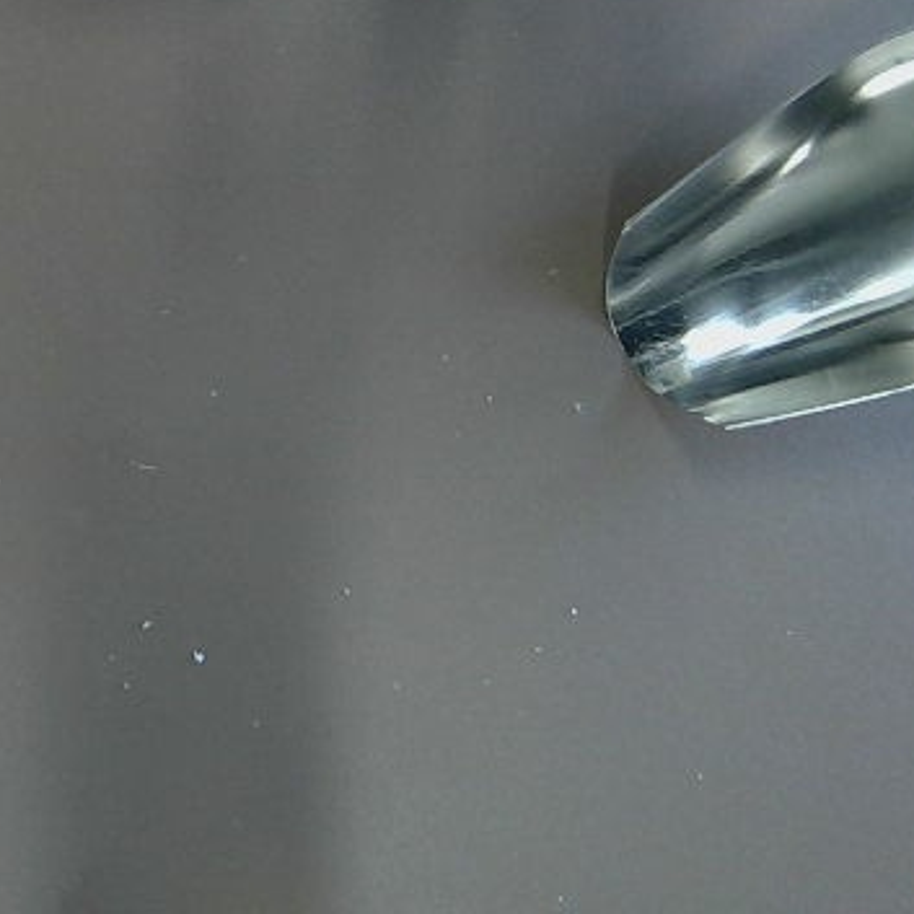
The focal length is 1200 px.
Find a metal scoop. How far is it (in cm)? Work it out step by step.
Pixel: (907, 229)
Edges: (833, 76), (910, 385)
Span in the image = sqrt((910 - 833)**2 + (385 - 76)**2) = 318 px
Physical span ~ 9.5 cm
Depth = focal length * physical span / span in the image = 1200 * 9.5 / 318 = 35.8 cm
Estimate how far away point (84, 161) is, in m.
0.395
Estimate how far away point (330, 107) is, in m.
0.389
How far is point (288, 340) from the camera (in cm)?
38.5
